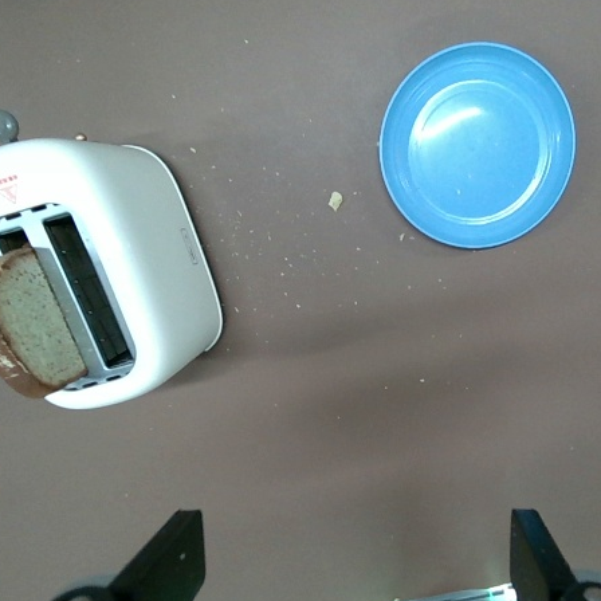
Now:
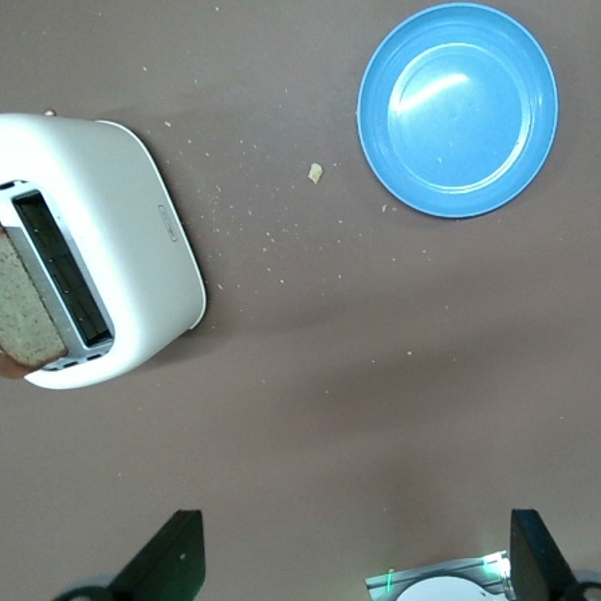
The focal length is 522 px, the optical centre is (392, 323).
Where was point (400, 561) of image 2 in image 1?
[405, 590]
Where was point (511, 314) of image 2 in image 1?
[524, 344]
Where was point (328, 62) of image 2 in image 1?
[351, 94]
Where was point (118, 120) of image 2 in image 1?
[145, 145]
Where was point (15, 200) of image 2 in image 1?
[46, 222]
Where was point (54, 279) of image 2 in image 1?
[78, 300]
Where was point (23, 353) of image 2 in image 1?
[47, 373]
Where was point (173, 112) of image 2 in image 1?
[199, 138]
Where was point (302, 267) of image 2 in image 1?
[319, 293]
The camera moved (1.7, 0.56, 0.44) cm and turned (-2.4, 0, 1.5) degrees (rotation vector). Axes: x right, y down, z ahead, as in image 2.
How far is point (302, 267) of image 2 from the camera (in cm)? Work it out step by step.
Match in image 1: (319, 293)
Lens distortion: small
Without the rotation = (319, 293) rotated by (2.4, 0, -1.5) degrees = (318, 273)
Parallax in x = 318 - 302 = 16 px
Pixels from centre = 318 - 392 = -74 px
Depth = (focal length * move right - pixels from centre * move ahead) / parallax = (522 * 1.7 - (-74) * 0.44) / 16 = (887.4 - (-32.56)) / 16 = 919.96 / 16 = 57.5 cm
